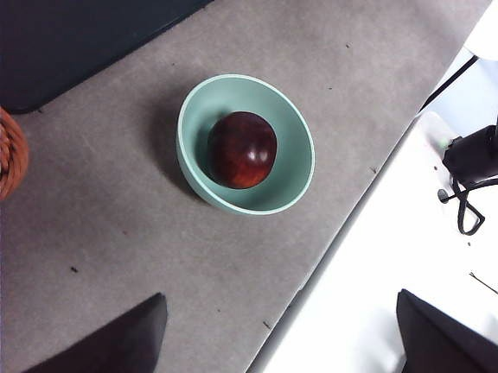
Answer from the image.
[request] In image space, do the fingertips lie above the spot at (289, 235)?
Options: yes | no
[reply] no
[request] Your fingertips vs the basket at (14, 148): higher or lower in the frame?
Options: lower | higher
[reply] lower
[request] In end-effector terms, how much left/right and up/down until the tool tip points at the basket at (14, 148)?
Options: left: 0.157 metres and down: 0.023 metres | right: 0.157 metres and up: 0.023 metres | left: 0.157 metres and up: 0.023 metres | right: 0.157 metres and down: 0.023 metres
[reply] left: 0.157 metres and up: 0.023 metres
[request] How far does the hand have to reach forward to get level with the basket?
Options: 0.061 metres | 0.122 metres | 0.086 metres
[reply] 0.122 metres
